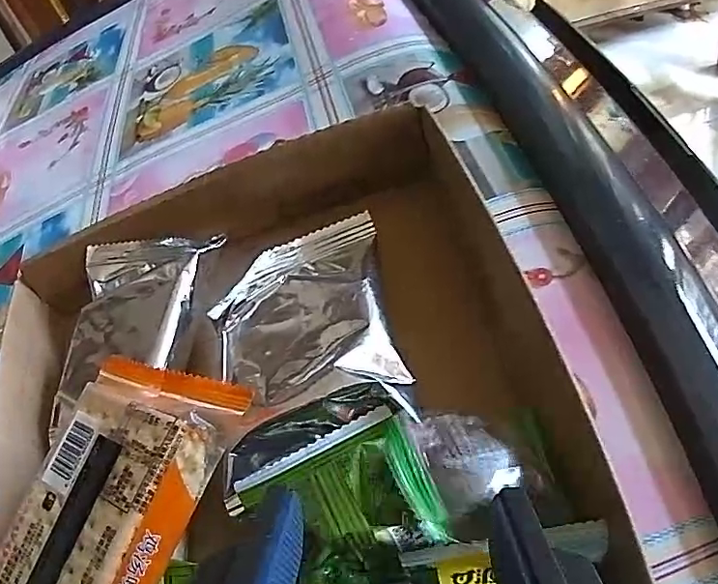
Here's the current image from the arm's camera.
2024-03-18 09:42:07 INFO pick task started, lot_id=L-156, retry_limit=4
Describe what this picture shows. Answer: An open cardboard box holding several wrapped snack packets sits on a colourful patterned tablecloth, with the dark tips of a gripper at the bottom edge.
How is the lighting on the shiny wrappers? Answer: Bright light makes strong reflections and glare on the shiny wrappers.
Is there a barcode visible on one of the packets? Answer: Yes, there is.
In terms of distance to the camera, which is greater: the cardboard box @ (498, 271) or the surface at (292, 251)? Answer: surface at (292, 251)
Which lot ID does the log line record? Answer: L-156
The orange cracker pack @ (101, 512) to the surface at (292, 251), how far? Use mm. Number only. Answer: 117
